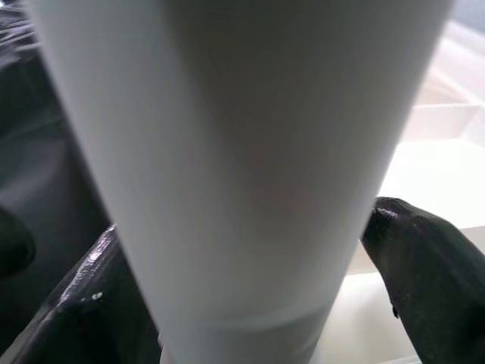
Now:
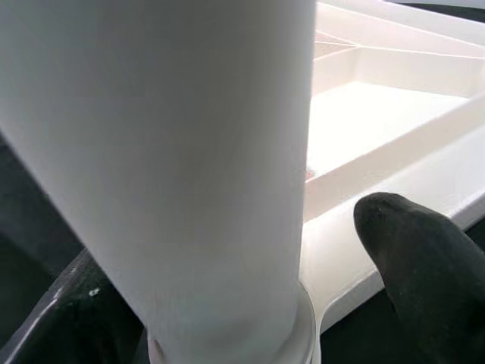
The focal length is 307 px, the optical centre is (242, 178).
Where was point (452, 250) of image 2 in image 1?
on the gripper
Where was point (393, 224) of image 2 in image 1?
on the gripper
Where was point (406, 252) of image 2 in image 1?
on the gripper
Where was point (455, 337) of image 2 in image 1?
on the gripper
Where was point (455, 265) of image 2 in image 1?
on the gripper
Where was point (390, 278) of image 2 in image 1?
on the gripper
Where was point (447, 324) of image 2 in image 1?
on the gripper
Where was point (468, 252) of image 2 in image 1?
on the gripper
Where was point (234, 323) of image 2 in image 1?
out of view
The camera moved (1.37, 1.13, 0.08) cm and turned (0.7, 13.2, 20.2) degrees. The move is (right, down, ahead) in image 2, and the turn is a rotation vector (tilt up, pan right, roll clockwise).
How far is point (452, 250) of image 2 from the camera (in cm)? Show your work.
In image 1: it moves with the camera, so can't triangulate
Depth by eye: about 6.4 cm
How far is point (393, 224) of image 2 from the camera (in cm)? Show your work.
In image 1: it moves with the camera, so can't triangulate
Depth by eye: about 7.9 cm
